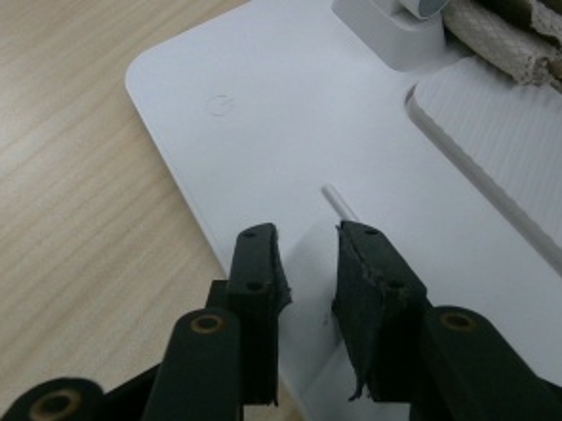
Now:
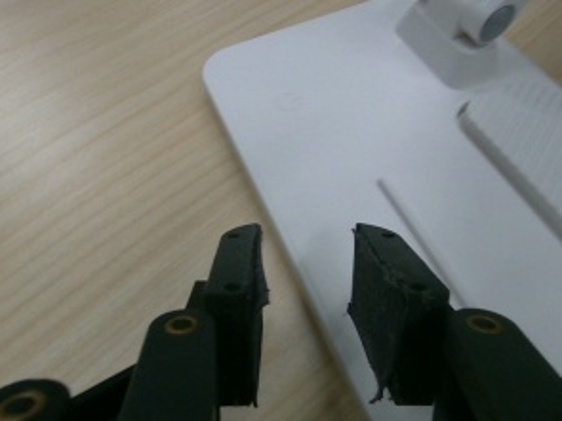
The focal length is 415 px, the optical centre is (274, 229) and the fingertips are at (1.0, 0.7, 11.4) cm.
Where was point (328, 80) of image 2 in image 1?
[261, 75]
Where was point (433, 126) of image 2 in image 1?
[378, 117]
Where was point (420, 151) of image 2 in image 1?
[366, 146]
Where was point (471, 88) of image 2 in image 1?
[416, 69]
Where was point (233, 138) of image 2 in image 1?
[162, 153]
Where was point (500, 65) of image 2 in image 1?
[442, 41]
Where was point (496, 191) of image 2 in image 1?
[451, 185]
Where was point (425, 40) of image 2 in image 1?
[364, 18]
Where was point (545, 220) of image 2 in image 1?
[505, 214]
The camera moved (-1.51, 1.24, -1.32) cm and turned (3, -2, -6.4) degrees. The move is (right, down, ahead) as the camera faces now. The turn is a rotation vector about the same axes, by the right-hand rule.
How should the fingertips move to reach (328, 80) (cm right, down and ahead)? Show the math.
Match in image 1: (261, 75)
Lens distortion: small
Corrected for the turn = (261, 75) rotated by (-3, 2, 6.4) degrees = (291, 100)
Parallax in x = 291 - 328 = -37 px
Pixels from centre = 291 - 274 = 17 px
Depth = (focal length * move right - pixels from centre * move ahead) / parallax = (415 * (-1.51) - 17 * (-1.32)) / (-37) = (-626.65 - (-22.44)) / (-37) = -604.21 / (-37) = 16.3 cm
Right of the camera = (x - centre x) * depth / focal length = (328 - 274) * 16.3 / 415 = 2.1 cm
Down from the camera = (y - centre y) * depth / focal length = (80 - 229) * 16.3 / 415 = -5.9 cm
From the fingertips = (right, down, depth) - fingertips = (2.1, -5.9, 16.3) - (1.0, 0.7, 11.4) = (1.1, -6.6, 4.9) cm
If I closed now, would that point be between the fingertips? no
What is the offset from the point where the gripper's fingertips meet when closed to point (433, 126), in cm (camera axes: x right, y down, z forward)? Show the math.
Match in image 1: (378, 117)
Lens distortion: small
Corrected for the turn = (378, 117) rotated by (-3, 2, 6.4) degrees = (403, 152)
Parallax in x = 403 - 433 = -30 px
Pixels from centre = 403 - 274 = 129 px
Depth = (focal length * move right - pixels from centre * move ahead) / parallax = (415 * (-1.51) - 129 * (-1.32)) / (-30) = (-626.65 - (-170.28)) / (-30) = -456.37 / (-30) = 15.2 cm
Right of the camera = (x - centre x) * depth / focal length = (433 - 274) * 15.2 / 415 = 5.8 cm
Down from the camera = (y - centre y) * depth / focal length = (126 - 229) * 15.2 / 415 = -3.8 cm
From the fingertips = (right, down, depth) - fingertips = (5.8, -3.8, 15.2) - (1.0, 0.7, 11.4) = (4.8, -4.5, 3.8) cm
If I closed now, would that point be between the fingertips? no
